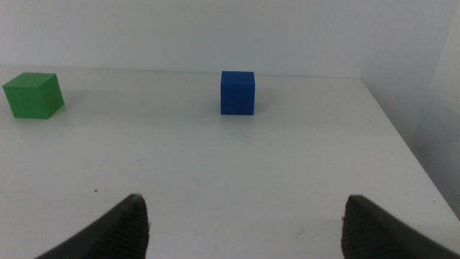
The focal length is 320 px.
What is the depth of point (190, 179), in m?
0.37
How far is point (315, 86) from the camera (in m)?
0.60
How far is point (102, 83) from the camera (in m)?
0.59
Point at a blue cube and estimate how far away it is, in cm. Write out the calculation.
Location: (237, 92)
Edge pixels: (237, 71), (237, 114)
Apparent size = 114 − 71 = 43 px
Physical size ≈ 6.7 cm
Depth = focal length × physical size / apparent size = 320 × 6.7 / 43 = 49.9 cm
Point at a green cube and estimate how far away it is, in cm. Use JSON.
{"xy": [33, 94], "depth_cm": 45.6}
